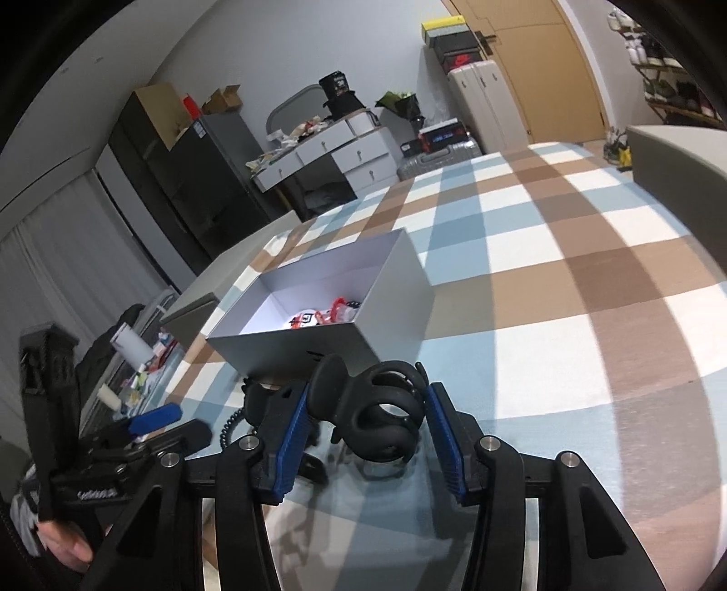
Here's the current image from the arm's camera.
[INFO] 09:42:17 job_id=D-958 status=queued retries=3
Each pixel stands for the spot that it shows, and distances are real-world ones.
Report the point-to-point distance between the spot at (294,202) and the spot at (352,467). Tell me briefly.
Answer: About 229.7 cm apart.
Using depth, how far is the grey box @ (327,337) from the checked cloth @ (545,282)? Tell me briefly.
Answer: ~15.7 cm
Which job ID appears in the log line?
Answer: The job ID in the log line is D-958.
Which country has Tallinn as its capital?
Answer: Estonia
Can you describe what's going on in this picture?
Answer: A wide-angle view from a gripper shows its jaws around a black item over a table with a checked covering, with an open box nearby and a desk, luggage and a door in the background.
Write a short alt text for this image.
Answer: A black gripper holds a dark, looped object above a checked cloth beside an open box.
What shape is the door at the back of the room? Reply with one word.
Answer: Rectangular
